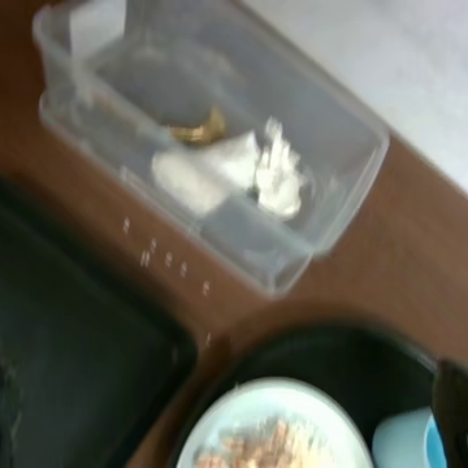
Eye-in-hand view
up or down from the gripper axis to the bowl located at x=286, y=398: down
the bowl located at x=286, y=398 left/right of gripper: right
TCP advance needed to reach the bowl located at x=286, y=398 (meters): 0.21
